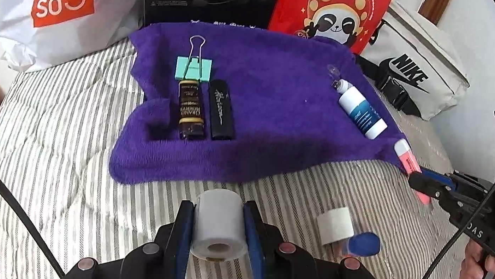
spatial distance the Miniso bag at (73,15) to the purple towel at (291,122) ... 30 cm
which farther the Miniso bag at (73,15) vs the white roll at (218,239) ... the Miniso bag
